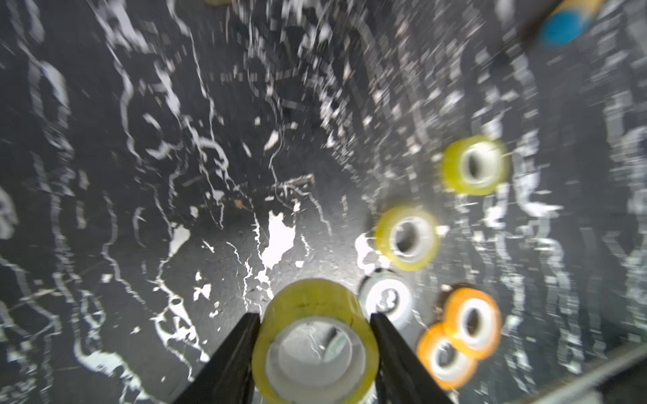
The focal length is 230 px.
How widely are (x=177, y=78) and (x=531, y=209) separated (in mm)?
332

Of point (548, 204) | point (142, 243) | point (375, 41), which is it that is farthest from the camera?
point (548, 204)

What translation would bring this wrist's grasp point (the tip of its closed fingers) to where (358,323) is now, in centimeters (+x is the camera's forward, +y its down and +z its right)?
(-1.9, -1.1, 1.4)

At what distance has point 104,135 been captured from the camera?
16.1cm

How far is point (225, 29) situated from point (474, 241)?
272mm

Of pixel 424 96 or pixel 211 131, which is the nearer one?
pixel 211 131

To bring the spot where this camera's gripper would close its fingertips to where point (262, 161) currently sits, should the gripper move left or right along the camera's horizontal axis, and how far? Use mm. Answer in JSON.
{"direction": "left", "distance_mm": 43}

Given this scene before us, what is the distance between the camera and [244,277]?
0.592ft

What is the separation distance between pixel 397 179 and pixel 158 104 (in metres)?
0.195

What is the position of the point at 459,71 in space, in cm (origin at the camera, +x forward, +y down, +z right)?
(20.3, -10.6, 12.9)

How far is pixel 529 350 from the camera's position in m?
0.229

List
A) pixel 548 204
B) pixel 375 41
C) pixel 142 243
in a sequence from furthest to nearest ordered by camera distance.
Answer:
1. pixel 548 204
2. pixel 375 41
3. pixel 142 243

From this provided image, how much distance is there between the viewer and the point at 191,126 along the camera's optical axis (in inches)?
6.68

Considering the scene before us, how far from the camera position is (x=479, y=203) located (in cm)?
21.3

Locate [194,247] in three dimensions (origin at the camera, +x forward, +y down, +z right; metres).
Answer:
(0.173, 0.036, -0.093)

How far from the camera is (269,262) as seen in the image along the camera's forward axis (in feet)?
0.600

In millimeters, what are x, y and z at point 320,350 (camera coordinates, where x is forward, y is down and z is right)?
(193, 122, 4)

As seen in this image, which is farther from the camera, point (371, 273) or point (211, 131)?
point (371, 273)

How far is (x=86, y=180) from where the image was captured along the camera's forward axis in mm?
160

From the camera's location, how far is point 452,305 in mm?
204

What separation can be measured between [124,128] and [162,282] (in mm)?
109

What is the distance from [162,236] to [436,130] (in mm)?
240

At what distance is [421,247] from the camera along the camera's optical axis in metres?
0.190

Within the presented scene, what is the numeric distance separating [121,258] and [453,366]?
0.293 metres

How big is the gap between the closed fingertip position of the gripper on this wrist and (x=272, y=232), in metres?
0.097

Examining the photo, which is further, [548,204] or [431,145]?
[548,204]

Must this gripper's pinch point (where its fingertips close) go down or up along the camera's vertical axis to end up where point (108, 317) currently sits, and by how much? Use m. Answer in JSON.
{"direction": "down", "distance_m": 0.033}
